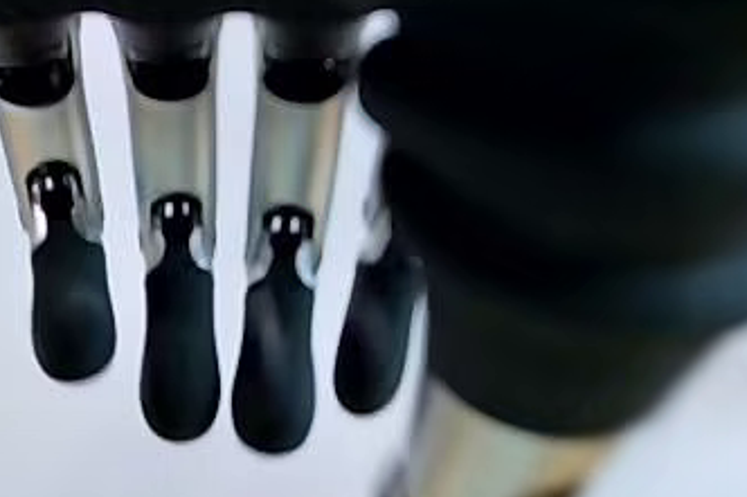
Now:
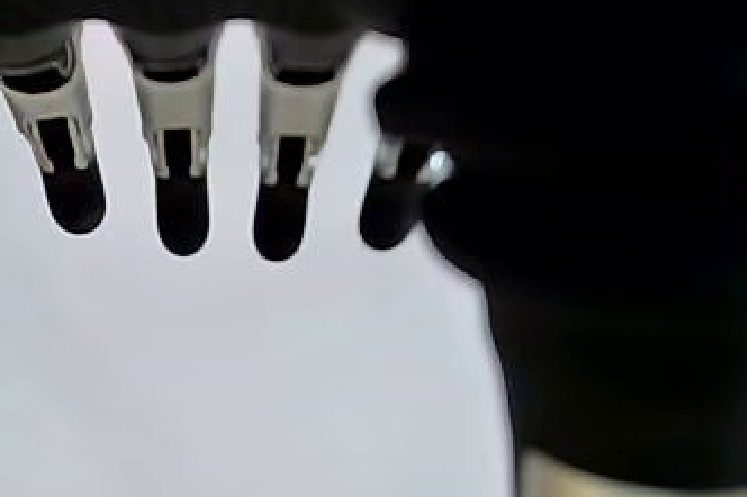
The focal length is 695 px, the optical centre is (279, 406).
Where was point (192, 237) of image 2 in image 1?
moved
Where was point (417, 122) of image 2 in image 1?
on the gripper
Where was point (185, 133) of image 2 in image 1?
moved
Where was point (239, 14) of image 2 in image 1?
on the gripper
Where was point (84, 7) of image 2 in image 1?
on the gripper
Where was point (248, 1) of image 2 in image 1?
on the gripper
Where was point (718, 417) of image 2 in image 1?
on the gripper
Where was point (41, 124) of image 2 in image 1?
on the gripper
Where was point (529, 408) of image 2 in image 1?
on the gripper
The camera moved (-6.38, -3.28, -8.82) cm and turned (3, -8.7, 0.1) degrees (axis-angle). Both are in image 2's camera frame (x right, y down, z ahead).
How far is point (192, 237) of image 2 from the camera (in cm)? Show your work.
In image 1: it moved, so can't triangulate
Estimated depth ~ 18.7 cm
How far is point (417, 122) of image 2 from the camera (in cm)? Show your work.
In image 1: it moves with the camera, so can't triangulate
Estimated depth ~ 5.5 cm
